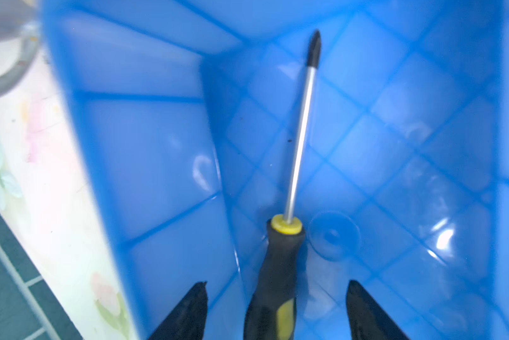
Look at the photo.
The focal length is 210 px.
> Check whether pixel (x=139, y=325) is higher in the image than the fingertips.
no
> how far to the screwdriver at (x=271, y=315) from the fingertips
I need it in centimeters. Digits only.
1.4
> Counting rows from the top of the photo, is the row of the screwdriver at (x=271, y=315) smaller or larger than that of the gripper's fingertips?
larger
